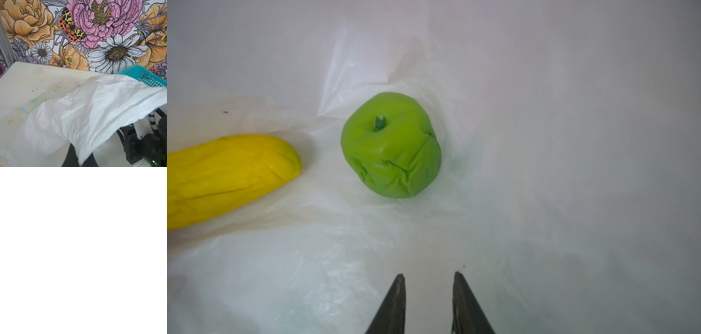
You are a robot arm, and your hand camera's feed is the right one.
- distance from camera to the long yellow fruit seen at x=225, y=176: 144 millimeters
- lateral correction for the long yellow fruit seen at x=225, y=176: Left
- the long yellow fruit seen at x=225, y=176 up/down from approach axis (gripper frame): 23 millimeters up
